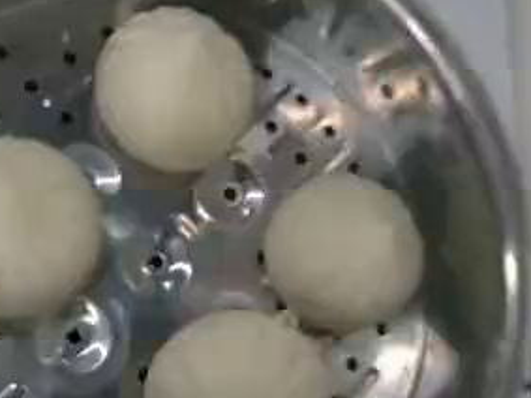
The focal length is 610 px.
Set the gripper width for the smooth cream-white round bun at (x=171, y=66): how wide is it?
7.1 centimeters.

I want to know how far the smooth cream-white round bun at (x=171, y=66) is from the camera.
25.6 centimeters.

